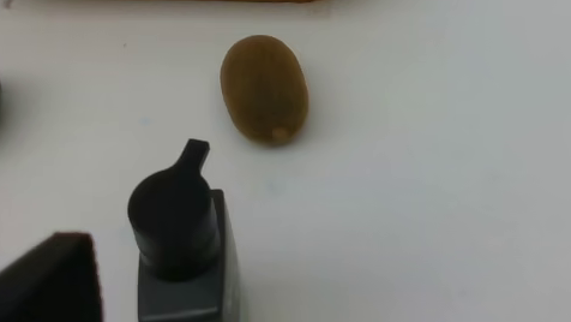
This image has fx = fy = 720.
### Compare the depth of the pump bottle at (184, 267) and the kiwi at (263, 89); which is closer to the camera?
The pump bottle is nearer the lens.

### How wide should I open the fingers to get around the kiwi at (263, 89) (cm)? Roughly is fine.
About 5 centimeters across.

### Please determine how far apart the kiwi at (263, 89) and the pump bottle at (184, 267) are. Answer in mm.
Around 183 millimeters.

